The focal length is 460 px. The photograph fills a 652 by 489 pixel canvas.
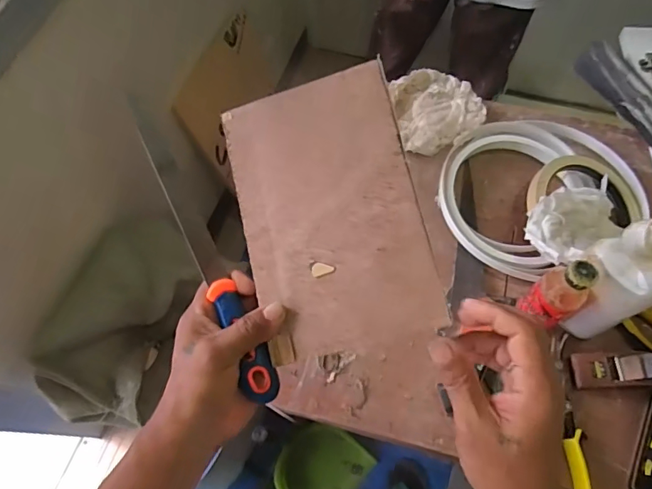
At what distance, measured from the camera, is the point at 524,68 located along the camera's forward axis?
6.029ft

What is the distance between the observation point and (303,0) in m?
1.707

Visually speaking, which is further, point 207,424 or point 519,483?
point 207,424

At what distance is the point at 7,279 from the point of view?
2.741 feet

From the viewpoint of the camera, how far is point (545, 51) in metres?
1.800

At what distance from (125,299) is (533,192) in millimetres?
861

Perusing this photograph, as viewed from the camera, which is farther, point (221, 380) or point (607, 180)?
point (607, 180)

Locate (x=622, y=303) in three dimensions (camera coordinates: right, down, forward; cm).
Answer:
(33.8, 6.8, 51.7)

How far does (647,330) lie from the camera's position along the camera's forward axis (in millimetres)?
654

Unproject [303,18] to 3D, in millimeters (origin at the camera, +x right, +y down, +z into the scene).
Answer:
(-81, -850, 1753)

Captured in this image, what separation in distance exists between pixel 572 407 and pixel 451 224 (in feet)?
0.987

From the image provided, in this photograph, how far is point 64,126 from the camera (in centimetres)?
85.0

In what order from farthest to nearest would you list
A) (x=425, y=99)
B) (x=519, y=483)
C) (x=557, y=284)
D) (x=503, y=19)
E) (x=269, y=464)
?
(x=269, y=464) → (x=503, y=19) → (x=425, y=99) → (x=557, y=284) → (x=519, y=483)

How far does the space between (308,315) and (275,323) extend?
0.027m

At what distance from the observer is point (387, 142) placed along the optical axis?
0.375 metres

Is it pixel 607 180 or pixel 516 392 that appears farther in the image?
pixel 607 180

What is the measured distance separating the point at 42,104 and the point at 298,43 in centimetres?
118.9

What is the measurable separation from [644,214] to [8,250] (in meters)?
1.044

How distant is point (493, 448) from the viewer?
0.286 metres

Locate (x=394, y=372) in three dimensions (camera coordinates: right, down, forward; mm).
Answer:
(97, 181, 654)

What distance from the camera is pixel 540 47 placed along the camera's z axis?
5.891 feet

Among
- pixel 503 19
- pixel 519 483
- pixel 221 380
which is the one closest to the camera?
pixel 519 483

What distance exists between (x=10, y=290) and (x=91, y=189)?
23.0 cm
